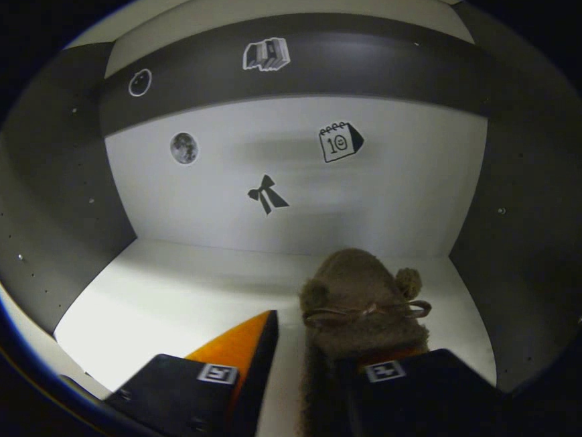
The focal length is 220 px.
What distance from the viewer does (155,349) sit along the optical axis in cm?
13.5

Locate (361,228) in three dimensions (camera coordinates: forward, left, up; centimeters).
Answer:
(23.4, -8.0, -1.3)

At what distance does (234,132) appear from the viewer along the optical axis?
7.66 inches

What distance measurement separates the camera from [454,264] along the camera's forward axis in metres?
0.214

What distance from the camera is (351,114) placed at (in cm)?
17.1

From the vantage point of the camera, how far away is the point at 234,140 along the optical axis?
0.199 metres

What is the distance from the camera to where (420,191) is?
0.652 feet

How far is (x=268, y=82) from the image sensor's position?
0.164 m

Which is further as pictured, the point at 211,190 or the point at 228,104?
the point at 211,190

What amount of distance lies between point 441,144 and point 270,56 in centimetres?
19.7

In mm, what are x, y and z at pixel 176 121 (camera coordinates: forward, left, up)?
(193, 130, 123)

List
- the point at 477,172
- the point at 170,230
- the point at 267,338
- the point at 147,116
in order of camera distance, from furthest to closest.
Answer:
the point at 170,230
the point at 147,116
the point at 477,172
the point at 267,338

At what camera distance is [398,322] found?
0.088m

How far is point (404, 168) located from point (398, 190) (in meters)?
0.027

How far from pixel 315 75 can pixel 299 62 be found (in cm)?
2.3

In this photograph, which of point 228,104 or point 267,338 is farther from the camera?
point 228,104

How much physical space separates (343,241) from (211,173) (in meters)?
0.175

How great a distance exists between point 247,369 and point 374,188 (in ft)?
0.670

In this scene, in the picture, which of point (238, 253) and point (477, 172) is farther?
point (238, 253)

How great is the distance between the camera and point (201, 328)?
0.555 feet

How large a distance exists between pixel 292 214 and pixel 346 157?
0.298 feet

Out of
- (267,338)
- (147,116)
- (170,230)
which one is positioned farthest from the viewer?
(170,230)

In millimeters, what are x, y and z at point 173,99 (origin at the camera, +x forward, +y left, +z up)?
(179, 134, 151)
